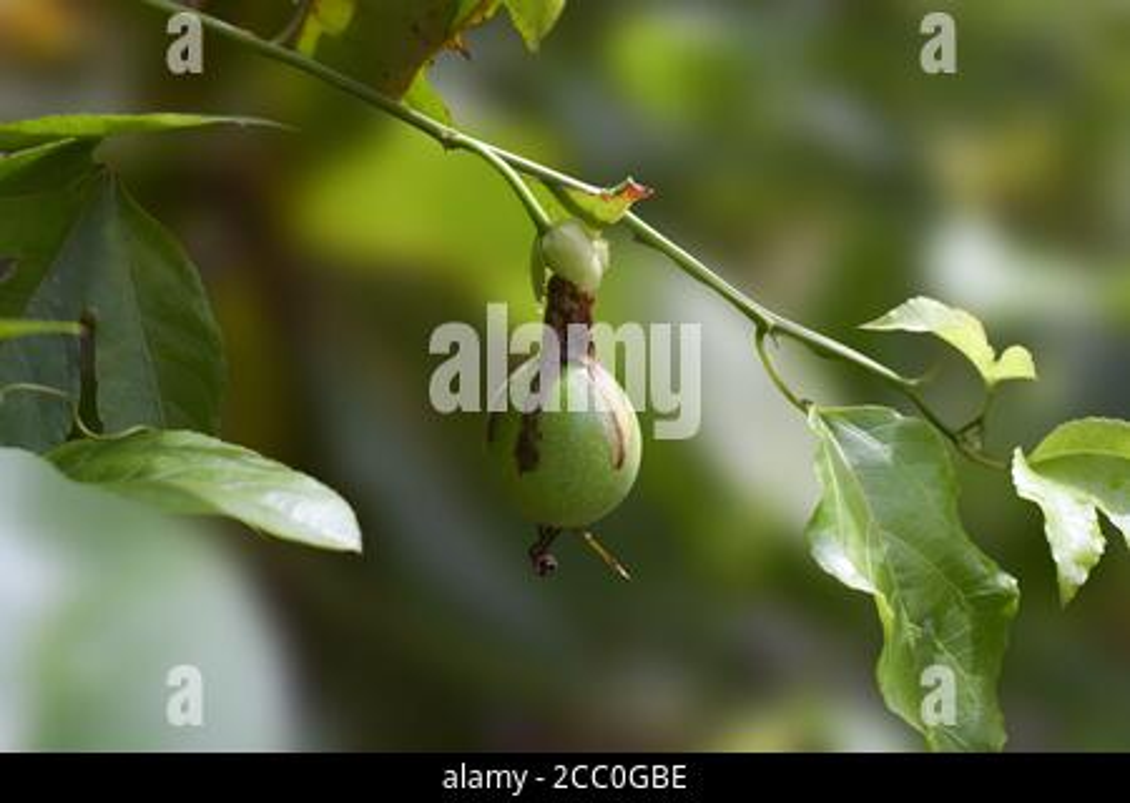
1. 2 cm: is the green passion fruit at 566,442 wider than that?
yes
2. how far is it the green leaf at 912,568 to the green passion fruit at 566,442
about 8.9 cm
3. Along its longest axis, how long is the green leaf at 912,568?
about 8.8 cm
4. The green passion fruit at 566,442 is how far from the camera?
about 63.4 cm
